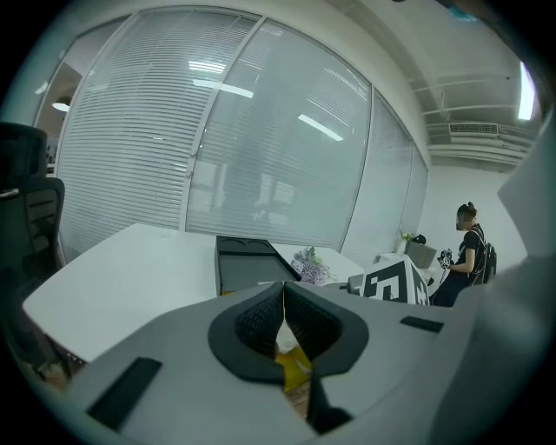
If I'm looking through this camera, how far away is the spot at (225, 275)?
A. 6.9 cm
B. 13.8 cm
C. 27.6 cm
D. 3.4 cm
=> C
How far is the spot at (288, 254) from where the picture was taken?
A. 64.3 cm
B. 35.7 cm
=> A
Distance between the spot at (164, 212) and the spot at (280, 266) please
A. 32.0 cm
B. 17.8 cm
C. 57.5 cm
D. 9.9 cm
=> C
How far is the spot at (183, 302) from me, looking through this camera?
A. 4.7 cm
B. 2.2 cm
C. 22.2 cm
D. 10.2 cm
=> C
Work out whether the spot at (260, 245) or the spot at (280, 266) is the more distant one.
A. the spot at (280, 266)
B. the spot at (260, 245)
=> B
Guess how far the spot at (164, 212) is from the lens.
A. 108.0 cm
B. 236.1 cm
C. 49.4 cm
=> C
